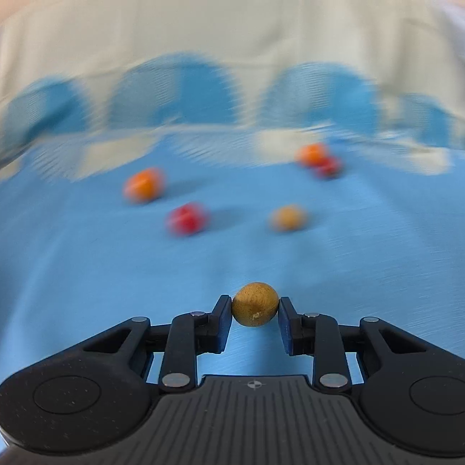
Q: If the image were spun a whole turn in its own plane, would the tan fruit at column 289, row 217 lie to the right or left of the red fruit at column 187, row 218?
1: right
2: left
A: 1
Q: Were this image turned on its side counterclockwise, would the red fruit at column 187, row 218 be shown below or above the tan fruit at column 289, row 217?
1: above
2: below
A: 2
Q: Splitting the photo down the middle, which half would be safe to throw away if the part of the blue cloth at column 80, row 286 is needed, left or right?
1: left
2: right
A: 2
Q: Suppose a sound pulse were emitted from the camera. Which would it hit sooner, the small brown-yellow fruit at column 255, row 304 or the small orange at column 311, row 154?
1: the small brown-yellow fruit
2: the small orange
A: 1
